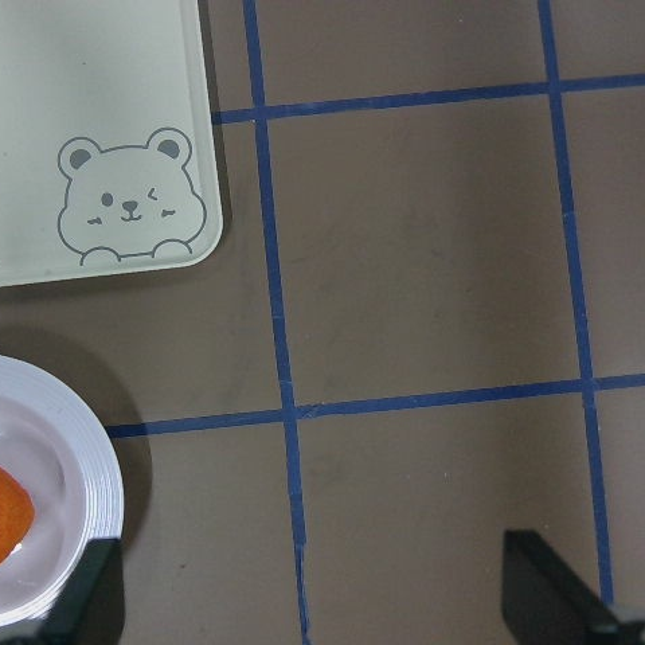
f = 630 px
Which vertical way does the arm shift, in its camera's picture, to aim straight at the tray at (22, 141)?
up

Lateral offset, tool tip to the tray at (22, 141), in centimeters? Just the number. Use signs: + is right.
-20.1

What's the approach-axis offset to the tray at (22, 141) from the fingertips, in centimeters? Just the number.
34.8

